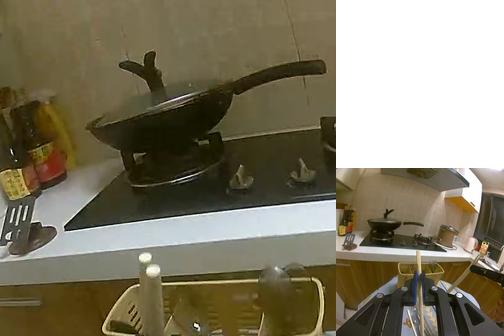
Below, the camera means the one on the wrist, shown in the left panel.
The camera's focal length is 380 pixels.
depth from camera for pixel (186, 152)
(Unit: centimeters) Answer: 77.8
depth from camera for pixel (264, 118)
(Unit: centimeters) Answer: 98.7
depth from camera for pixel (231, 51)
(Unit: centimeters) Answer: 95.5
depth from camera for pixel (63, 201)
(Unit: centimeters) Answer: 83.7
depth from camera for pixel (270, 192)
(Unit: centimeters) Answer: 56.2
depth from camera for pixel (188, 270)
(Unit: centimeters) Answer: 49.5
